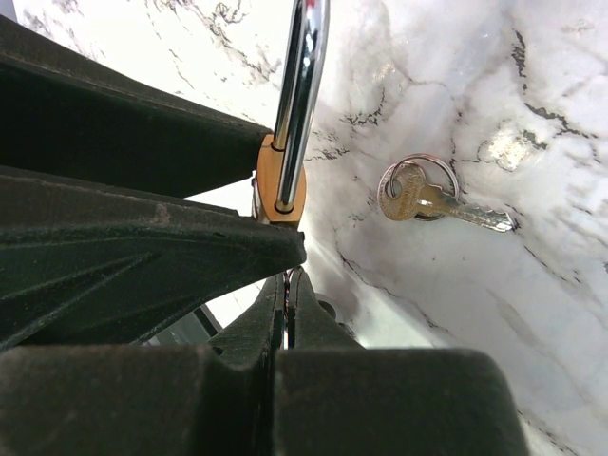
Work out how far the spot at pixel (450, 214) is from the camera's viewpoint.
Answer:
~11.3 cm.
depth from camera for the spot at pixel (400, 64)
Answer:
~11.3 cm.
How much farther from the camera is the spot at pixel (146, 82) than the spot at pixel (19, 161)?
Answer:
~15.9 cm.
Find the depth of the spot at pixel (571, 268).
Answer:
~9.7 cm.
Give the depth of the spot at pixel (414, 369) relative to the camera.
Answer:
~3.3 cm.
